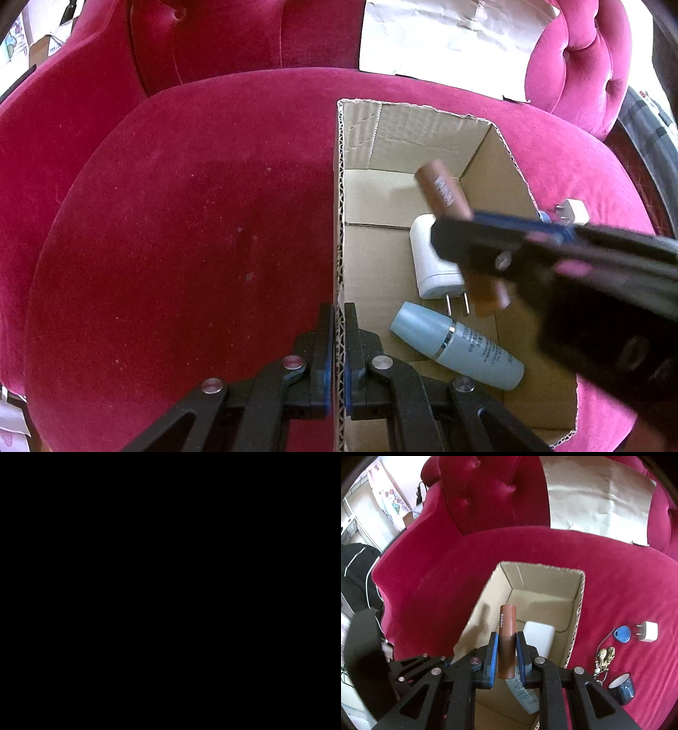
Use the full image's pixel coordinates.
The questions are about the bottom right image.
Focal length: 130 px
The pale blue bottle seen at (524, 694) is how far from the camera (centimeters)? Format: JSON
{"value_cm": 12}

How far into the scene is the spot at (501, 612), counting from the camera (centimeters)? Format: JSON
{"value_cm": 13}

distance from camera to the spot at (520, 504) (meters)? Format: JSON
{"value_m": 0.31}

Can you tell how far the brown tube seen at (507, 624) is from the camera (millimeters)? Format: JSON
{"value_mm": 122}

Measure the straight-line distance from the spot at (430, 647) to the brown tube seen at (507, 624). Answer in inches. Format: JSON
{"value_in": 8}

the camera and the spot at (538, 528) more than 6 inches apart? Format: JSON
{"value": true}

